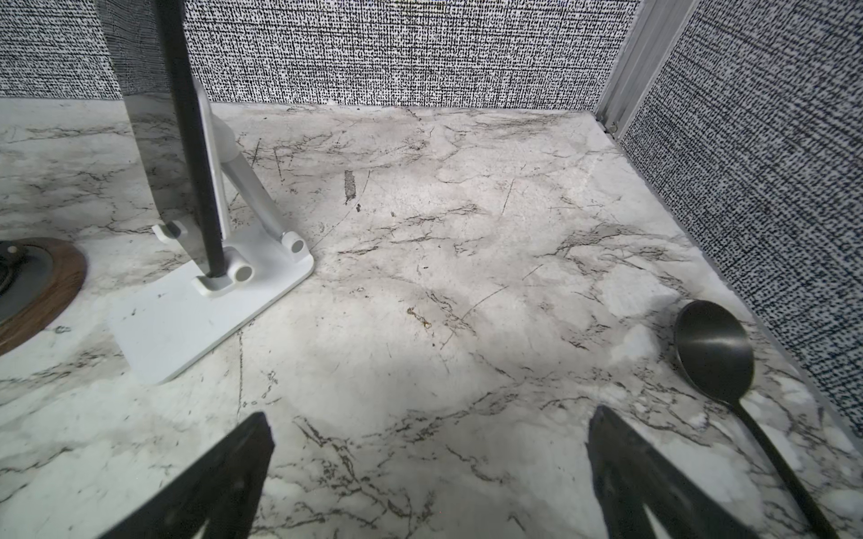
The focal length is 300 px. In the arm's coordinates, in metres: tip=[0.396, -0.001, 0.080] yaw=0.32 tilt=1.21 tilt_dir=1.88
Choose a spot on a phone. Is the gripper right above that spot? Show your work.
Phone: pixel (191, 139)
Spot straight below the gripper: (410, 473)
Offset right in the image ≈ -0.089 m
Offset up in the image ≈ 0.086 m
Image right, in the arm's axes = (cos(yaw), sin(yaw)) = (cos(0.32), sin(0.32)) = (0.949, 0.315)
Image up, in the arm's axes = (-sin(yaw), cos(yaw)) = (-0.315, 0.949)
Move = offset right × image right + offset up × image up = -0.089 × (0.949, 0.315) + 0.086 × (-0.315, 0.949) = (-0.112, 0.054) m
Goal = tip + move = (0.396, -0.001) + (-0.112, 0.054) = (0.284, 0.053) m
Length of the move = √((-0.112)² + 0.054²) = 0.124 m
Lined up (within 0.02 m)? 0.124 ≥ 0.02, so no
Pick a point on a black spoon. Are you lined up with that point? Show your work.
Black spoon: pixel (715, 349)
Spot straight below the gripper: (410, 473)
Offset right in the image ≈ 0.177 m
Offset up in the image ≈ 0.054 m
Image right, in the arm's axes = (cos(yaw), sin(yaw)) = (cos(0.32), sin(0.32)) = (0.949, 0.315)
Image up, in the arm's axes = (-sin(yaw), cos(yaw)) = (-0.315, 0.949)
Move = offset right × image right + offset up × image up = 0.177 × (0.949, 0.315) + 0.054 × (-0.315, 0.949) = (0.151, 0.107) m
Goal = tip + move = (0.396, -0.001) + (0.151, 0.107) = (0.547, 0.106) m
Length of the move = √(0.151² + 0.107²) = 0.185 m
Lined up (within 0.02 m)? 0.185 ≥ 0.02, so no
